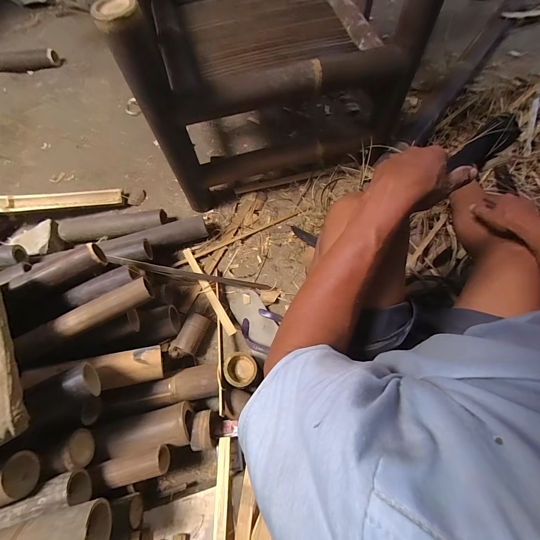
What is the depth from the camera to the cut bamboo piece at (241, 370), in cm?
64.6
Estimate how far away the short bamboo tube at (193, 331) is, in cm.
69.3
